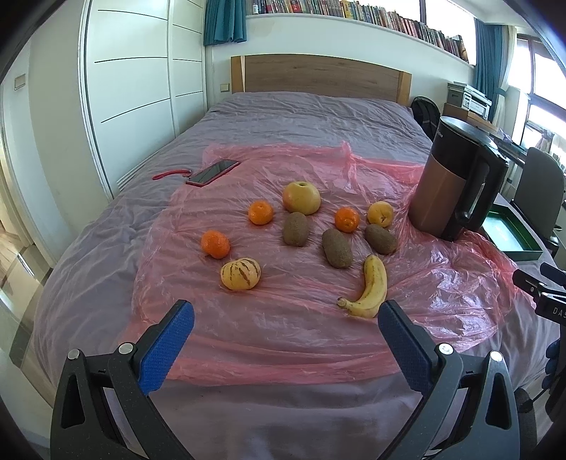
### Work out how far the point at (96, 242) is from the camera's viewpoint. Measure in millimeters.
Around 328 mm

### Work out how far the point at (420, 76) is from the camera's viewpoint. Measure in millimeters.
Around 1233 mm

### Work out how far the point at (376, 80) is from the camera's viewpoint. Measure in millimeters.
Around 1326 mm

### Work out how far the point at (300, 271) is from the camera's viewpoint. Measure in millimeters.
Around 305 mm

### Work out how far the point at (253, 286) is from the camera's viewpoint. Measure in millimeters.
Around 282 mm

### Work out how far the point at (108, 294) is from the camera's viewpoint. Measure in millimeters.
Around 254 mm

